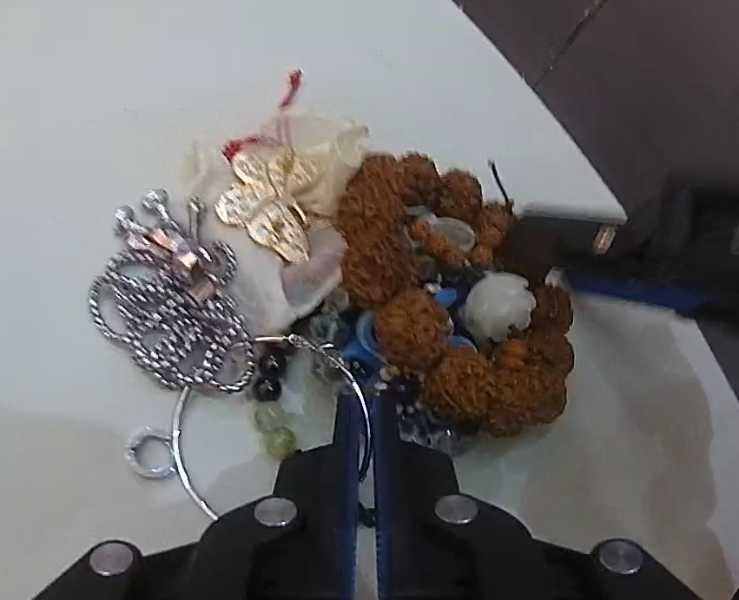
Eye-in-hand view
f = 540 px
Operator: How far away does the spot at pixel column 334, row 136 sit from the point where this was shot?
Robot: 179 millimetres
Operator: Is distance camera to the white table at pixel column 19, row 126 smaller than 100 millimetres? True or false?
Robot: False
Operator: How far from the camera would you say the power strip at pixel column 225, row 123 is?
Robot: No power strip in view
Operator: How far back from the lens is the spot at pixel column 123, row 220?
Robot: 144 millimetres
